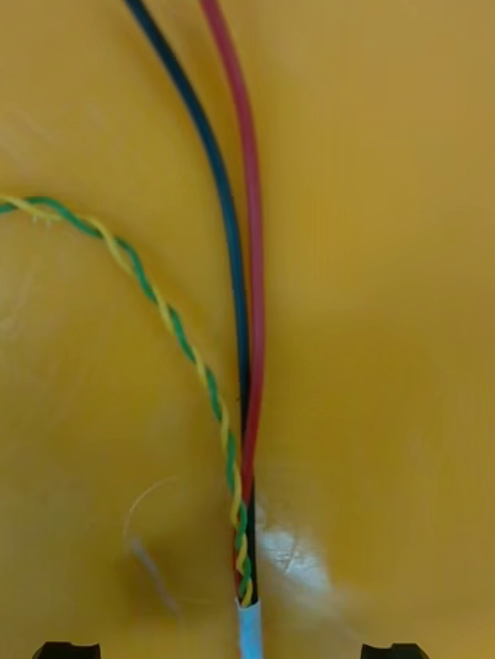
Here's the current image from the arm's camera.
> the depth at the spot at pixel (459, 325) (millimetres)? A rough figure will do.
92 mm
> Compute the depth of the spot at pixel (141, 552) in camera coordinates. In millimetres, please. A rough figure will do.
106 mm
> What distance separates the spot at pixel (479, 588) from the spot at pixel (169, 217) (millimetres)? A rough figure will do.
94 mm
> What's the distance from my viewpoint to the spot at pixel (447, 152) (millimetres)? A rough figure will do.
83 mm
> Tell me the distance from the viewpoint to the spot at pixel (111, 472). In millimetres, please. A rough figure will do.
100 mm
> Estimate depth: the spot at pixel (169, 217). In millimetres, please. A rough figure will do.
85 mm
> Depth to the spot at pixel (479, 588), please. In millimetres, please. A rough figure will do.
113 mm
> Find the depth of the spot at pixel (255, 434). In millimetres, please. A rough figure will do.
94 mm
